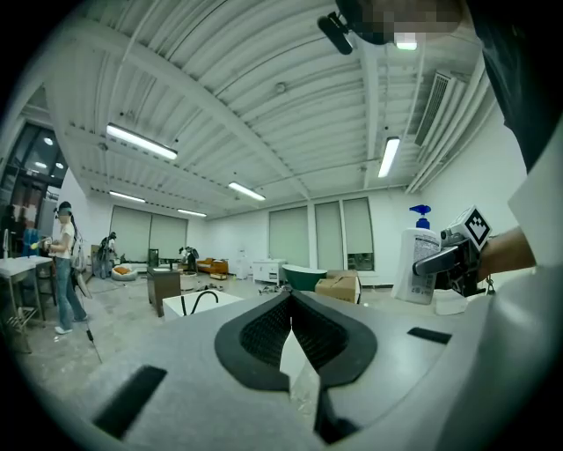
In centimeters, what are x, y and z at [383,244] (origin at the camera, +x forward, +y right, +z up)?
(310.2, 264.1, -51.4)

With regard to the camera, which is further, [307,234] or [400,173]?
[307,234]

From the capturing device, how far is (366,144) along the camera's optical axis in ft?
6.072

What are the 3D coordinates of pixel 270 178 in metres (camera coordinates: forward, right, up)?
(3.137, -0.354, 1.149)

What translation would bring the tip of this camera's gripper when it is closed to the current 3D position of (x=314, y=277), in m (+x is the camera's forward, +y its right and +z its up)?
(3.062, 0.731, -1.266)

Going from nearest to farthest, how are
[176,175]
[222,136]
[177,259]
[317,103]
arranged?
[317,103] → [222,136] → [176,175] → [177,259]

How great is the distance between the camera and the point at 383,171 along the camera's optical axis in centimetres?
211.5

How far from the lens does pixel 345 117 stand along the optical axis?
143.9 cm

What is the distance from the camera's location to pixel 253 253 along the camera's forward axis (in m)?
4.852

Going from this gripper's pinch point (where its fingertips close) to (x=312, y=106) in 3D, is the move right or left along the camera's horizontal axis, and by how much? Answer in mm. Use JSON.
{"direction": "right", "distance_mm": 338}

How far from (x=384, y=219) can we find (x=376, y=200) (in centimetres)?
59.3

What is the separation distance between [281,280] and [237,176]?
3230 mm

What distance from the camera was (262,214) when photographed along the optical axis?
4919mm

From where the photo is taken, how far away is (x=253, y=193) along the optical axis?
3191 millimetres

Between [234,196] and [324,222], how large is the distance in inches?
109.73

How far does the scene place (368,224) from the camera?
3.381m

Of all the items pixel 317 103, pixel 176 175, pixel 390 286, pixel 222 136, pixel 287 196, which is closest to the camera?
pixel 317 103

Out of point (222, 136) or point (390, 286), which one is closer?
point (222, 136)

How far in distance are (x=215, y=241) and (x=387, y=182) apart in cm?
691.0

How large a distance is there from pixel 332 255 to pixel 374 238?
1.294m

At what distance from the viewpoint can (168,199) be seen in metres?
3.889

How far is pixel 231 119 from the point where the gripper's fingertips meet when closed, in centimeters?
197.8

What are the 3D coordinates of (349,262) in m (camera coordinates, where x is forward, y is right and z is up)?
(3.480, 1.825, -1.038)

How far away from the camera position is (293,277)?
3372mm

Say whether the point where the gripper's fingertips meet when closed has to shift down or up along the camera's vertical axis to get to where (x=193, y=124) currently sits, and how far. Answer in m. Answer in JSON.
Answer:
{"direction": "up", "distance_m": 1.494}

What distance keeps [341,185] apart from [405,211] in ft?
6.416

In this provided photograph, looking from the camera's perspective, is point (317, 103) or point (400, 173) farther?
point (400, 173)
